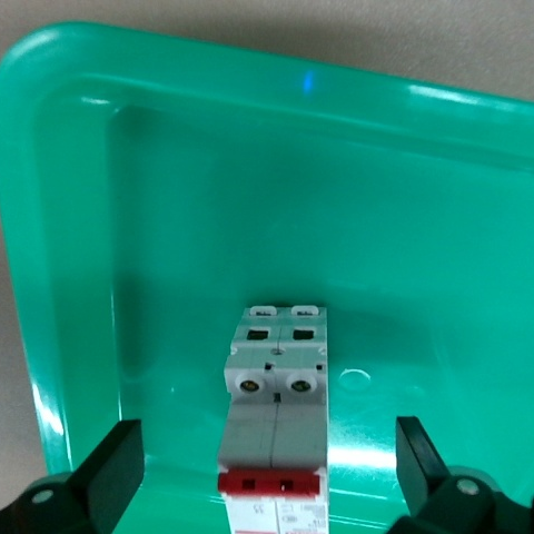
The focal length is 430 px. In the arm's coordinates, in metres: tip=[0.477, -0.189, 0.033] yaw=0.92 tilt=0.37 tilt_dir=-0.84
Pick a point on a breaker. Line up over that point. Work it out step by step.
Breaker: pixel (276, 435)
Where the gripper would land: (269, 425)
Offset right in the picture ≈ 0.005 m
Offset up in the picture ≈ 0.018 m, ignoring height (the point only appears below the landing spot because of the viewpoint)
Picture right, in the arm's axes = (cos(yaw), sin(yaw)) = (cos(0.92), sin(0.92)) = (0.606, 0.796)
Picture up, in the arm's axes = (-sin(yaw), cos(yaw)) = (-0.796, 0.606)
Move = offset right * picture right + offset up * picture up = 0.005 * (0.606, 0.796) + 0.018 * (-0.796, 0.606) = (-0.011, 0.015) m
New position = tip + move = (0.477, -0.189) + (-0.011, 0.015) = (0.466, -0.174) m
Distance to move = sqrt((-0.011)^2 + 0.015^2) = 0.019 m
Lined up before moving (within 0.02 m)? 0.019 < 0.02, so yes
